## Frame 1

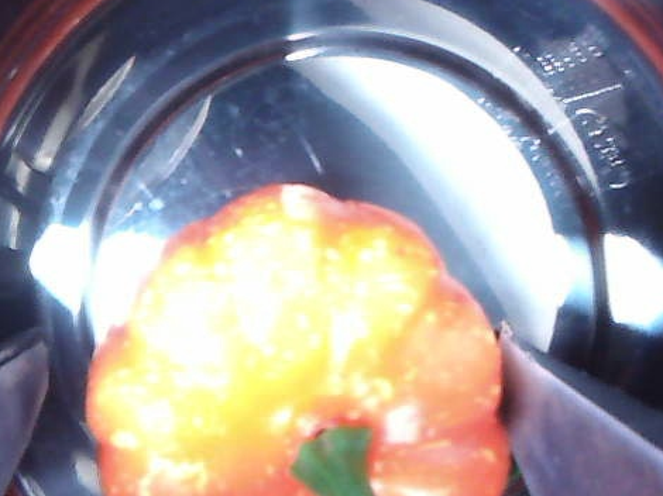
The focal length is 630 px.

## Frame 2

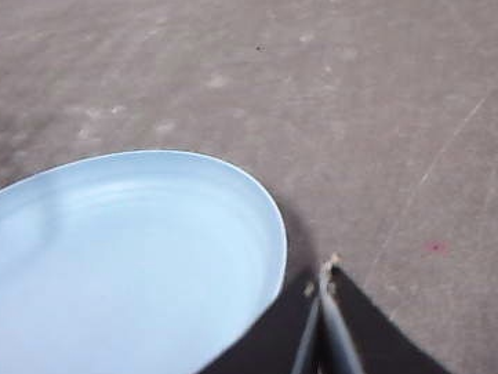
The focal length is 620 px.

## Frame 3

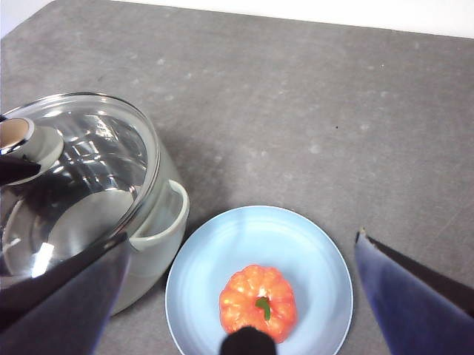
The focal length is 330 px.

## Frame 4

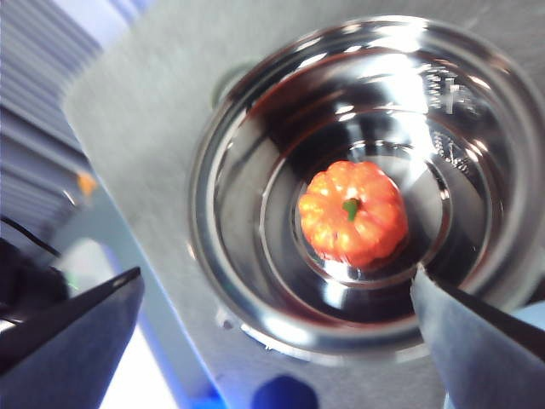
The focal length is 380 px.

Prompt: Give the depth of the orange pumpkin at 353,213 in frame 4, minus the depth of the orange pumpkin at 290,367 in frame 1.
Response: 0.163 m

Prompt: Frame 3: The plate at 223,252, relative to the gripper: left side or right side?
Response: left

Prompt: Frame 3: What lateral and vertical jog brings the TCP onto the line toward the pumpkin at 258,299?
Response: right 0.015 m, then down 0.152 m

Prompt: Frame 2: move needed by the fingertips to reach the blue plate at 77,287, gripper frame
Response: left 0.120 m, then down 0.098 m, then forward 0.151 m

